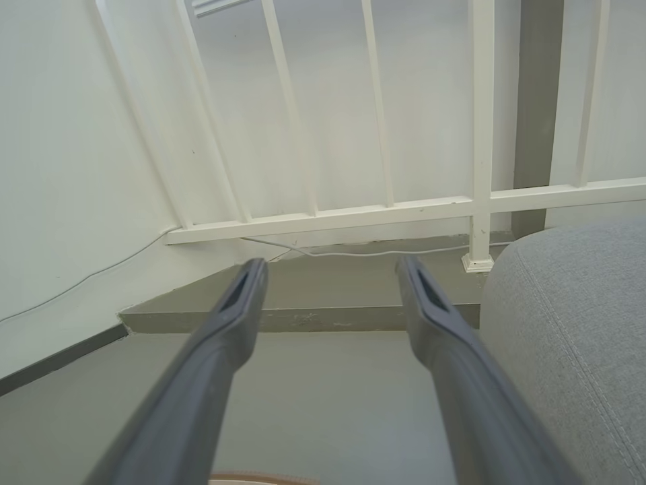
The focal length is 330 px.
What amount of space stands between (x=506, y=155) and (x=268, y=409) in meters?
0.847

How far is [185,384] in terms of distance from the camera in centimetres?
6.5

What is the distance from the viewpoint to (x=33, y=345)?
0.821 metres

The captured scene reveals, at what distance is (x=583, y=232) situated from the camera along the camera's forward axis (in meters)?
0.378

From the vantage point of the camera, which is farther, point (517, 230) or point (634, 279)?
point (517, 230)

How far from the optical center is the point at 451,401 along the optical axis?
0.070 m

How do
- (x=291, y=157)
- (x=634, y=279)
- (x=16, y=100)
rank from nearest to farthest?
(x=634, y=279), (x=16, y=100), (x=291, y=157)

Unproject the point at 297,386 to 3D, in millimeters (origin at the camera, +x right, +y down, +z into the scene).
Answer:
(-52, 293, 665)

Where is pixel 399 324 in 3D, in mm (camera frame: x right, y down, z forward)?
(169, 182, 733)

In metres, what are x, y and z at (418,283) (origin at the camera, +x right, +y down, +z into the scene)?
(0.027, 0.012, 0.093)

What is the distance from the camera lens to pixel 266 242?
1.000 metres

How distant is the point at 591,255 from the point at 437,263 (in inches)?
19.37

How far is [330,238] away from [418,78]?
497mm

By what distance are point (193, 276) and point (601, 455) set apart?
97.6cm

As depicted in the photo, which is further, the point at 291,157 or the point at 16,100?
the point at 291,157

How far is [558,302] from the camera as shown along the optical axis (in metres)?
0.313

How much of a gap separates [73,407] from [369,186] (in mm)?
920

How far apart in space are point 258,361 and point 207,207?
46.6 centimetres

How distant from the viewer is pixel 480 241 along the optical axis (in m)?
0.743

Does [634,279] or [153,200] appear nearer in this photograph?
[634,279]

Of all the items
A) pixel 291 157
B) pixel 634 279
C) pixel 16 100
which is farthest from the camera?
pixel 291 157

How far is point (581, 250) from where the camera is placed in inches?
13.81

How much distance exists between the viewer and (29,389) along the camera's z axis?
0.809 metres
